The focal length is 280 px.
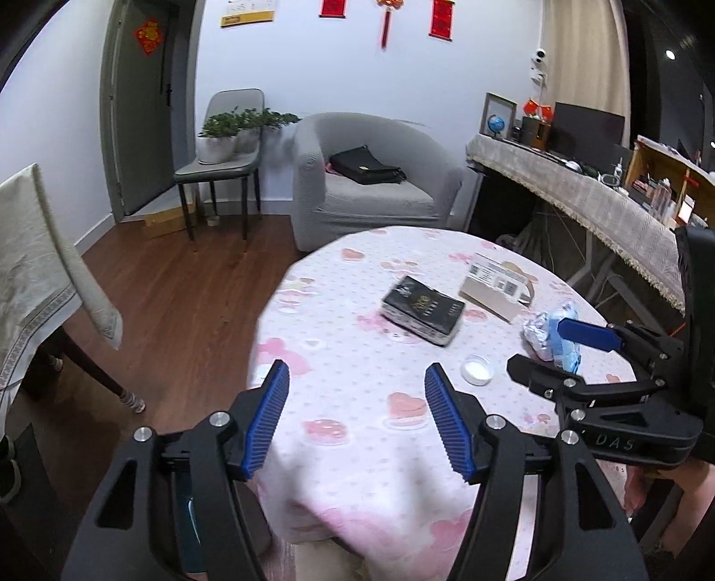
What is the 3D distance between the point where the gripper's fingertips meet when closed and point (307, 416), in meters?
0.078

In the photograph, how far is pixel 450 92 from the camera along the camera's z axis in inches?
48.71

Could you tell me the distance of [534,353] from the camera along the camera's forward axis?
248 mm

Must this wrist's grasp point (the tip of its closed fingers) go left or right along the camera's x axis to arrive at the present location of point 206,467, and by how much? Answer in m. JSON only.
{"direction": "left", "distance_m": 0.039}

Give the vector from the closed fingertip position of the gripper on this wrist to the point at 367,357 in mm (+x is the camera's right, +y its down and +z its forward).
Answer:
(10, 17, 99)

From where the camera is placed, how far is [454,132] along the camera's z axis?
1.411 m

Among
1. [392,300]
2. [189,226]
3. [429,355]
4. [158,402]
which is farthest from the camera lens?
[189,226]

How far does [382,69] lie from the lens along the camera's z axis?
3.778 feet

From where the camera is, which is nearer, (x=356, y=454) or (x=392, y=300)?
(x=356, y=454)

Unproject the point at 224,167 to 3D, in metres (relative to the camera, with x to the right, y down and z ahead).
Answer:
(-0.606, -0.595, 1.061)

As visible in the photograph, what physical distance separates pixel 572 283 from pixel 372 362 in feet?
4.091

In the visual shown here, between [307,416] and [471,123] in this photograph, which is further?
[471,123]

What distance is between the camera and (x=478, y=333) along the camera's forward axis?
0.267 metres

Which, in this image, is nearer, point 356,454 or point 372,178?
point 356,454

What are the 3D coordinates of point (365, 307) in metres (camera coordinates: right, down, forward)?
(0.010, 0.011, 0.279)

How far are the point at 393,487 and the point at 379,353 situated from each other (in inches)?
4.57

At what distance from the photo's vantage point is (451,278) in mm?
342

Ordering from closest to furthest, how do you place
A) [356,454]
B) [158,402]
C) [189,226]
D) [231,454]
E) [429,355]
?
[231,454] → [356,454] → [429,355] → [158,402] → [189,226]

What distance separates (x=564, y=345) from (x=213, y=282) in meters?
1.215

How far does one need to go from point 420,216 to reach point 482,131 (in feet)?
3.027

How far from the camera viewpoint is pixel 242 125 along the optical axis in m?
1.072

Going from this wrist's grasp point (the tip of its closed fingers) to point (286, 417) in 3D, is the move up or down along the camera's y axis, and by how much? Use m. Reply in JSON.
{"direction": "down", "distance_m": 0.050}

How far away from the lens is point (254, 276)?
115.4 cm

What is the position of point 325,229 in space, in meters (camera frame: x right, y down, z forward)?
(-0.122, -0.268, 1.082)

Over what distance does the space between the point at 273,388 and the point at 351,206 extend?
1018 mm

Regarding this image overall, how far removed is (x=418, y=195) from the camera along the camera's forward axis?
3.699ft

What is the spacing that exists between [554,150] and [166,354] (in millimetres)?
2258
